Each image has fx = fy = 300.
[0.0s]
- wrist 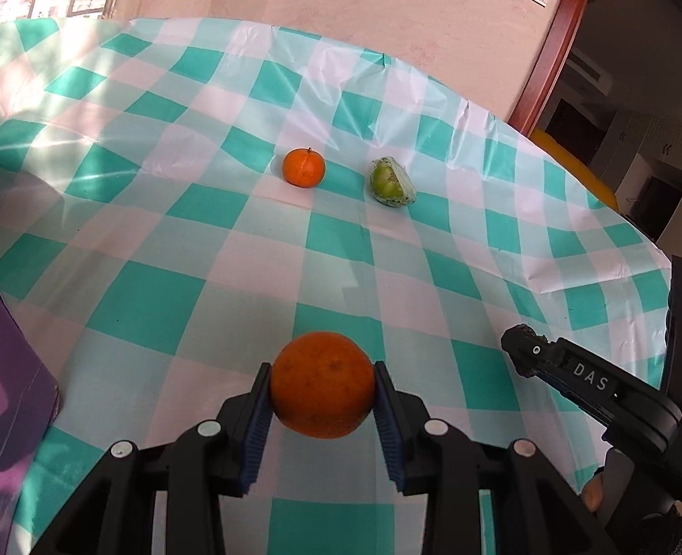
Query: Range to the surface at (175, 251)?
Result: 178 mm.
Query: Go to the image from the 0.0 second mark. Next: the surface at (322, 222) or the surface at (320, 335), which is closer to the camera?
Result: The surface at (320, 335).
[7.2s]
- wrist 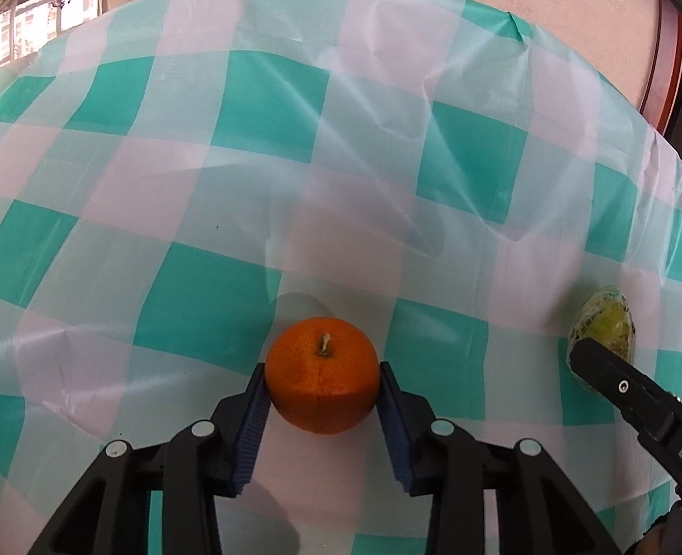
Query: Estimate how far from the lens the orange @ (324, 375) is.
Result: 95 mm.
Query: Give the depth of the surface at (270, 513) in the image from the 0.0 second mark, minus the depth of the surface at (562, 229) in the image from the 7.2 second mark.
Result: -50 mm.
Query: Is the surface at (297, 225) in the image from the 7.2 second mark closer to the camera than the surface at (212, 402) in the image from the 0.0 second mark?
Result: No.
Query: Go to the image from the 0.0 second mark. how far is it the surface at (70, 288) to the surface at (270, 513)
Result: 165 mm.
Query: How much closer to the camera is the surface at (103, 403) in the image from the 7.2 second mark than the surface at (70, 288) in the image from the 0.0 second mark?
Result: 31 mm.
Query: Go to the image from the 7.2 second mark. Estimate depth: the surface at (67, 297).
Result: 90 mm.
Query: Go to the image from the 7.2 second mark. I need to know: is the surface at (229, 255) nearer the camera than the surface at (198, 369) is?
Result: No.
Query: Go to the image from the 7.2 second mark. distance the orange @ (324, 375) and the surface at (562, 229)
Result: 157 mm.
